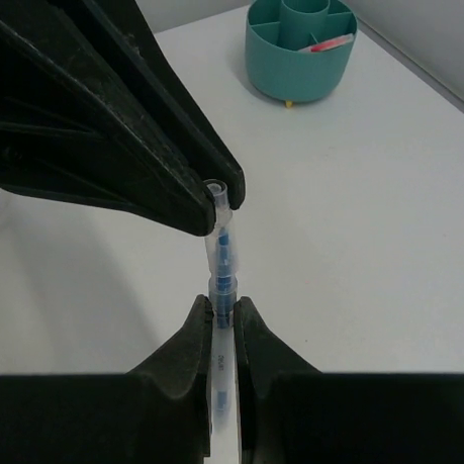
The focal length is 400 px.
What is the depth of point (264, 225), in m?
0.47
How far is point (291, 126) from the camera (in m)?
0.55
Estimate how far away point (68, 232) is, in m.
0.45
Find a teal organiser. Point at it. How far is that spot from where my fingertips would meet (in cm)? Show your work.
Where the fingertips would meet: pixel (224, 308), depth ≈ 14.9 cm
Teal organiser: pixel (281, 25), depth ≈ 51.9 cm
Ahead = object depth - fingertip depth = 51.9 - 14.9 = 37.0 cm
Right of the fingertips ≈ 7.1 cm
Down from the fingertips ≈ -31.2 cm
Straight-line distance = √(ahead² + right² + down²) = √(37.0² + 7.1² + (-31.2)²) = 48.9 cm
